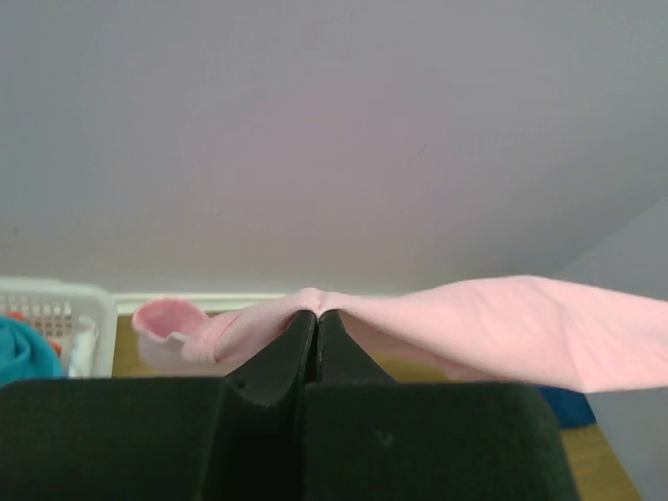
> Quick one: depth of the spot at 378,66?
~39.9 centimetres
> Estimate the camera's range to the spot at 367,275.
~71.9 centimetres
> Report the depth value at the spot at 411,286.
~79.5 centimetres
